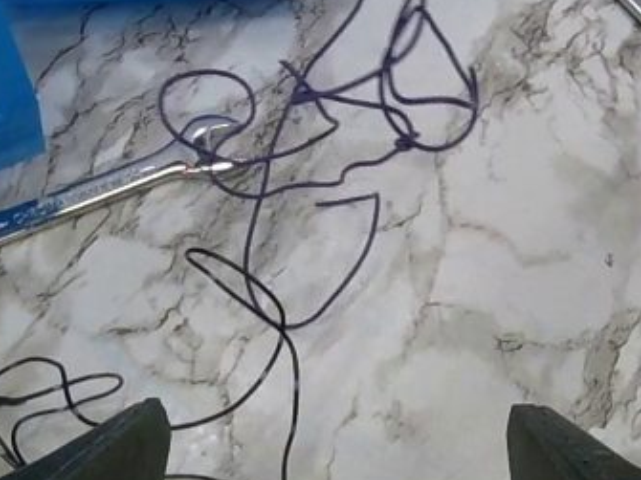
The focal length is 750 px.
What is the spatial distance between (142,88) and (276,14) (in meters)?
0.076

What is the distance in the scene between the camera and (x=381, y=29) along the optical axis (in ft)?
1.223

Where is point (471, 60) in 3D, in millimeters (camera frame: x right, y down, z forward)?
(74, -87, 375)

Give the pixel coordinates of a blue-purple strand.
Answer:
[372,104]

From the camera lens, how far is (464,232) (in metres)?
0.327

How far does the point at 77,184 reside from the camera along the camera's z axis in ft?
0.984

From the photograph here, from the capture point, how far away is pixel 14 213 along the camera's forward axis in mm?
289

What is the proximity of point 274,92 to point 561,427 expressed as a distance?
24.8 centimetres

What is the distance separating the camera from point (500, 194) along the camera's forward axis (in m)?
0.340

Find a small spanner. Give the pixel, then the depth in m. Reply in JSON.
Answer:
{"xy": [44, 218], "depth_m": 0.291}

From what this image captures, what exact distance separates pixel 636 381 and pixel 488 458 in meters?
0.079

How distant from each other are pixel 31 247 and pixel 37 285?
1.6 centimetres

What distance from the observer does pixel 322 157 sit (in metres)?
0.331

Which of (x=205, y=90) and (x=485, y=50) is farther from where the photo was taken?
(x=485, y=50)

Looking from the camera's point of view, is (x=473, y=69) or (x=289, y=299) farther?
(x=473, y=69)

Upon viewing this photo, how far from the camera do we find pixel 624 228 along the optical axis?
0.344m

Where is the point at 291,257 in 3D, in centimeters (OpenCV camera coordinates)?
(-1.1, 0.7, 30.5)

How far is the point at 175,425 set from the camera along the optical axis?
0.871 feet

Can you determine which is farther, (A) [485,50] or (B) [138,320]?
(A) [485,50]
